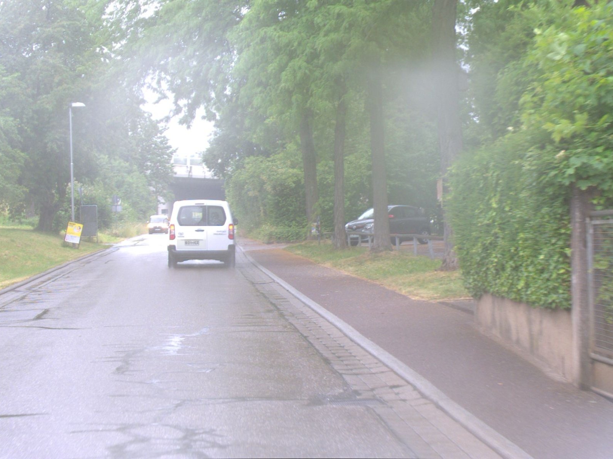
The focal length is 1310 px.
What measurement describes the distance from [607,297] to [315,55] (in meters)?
19.0

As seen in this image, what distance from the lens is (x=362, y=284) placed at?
24.8 meters

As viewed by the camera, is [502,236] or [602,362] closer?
[602,362]

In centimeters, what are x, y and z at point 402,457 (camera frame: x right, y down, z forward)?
(60, 141, 814)

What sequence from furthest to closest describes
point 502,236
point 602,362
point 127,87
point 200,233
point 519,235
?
point 127,87
point 200,233
point 502,236
point 519,235
point 602,362

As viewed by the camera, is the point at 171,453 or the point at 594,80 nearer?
the point at 171,453

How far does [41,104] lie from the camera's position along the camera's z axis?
197 ft

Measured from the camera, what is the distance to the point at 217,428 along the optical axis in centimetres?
923

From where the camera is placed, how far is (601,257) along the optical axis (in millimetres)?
10223

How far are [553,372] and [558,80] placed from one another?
2.50 m

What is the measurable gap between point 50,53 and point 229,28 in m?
25.1

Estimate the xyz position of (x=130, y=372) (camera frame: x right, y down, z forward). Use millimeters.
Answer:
(-1658, 1342, 12369)

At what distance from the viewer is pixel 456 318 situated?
1633 centimetres

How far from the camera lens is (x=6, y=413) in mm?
10116

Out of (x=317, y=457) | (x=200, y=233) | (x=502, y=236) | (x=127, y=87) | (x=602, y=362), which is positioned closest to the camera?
(x=317, y=457)

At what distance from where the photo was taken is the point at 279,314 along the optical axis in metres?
18.8

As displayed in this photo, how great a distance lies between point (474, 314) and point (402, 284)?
594 cm

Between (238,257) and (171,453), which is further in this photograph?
(238,257)

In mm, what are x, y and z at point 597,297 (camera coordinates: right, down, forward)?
(2275, 533, 10280)

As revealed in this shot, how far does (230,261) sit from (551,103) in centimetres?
2237

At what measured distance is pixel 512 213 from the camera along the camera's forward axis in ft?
40.9

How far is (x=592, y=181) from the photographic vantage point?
10.2 meters

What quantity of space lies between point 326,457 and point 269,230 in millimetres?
59163
